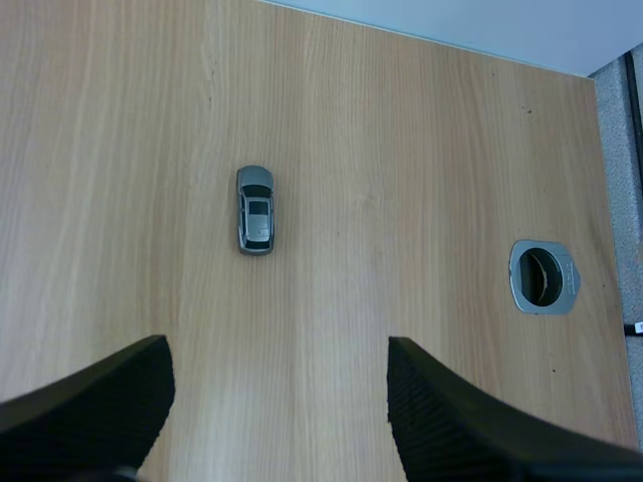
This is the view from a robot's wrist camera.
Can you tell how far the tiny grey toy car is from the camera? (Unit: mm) About 277 mm from the camera.
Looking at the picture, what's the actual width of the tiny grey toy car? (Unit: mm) 24 mm
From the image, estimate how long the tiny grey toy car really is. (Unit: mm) About 67 mm.
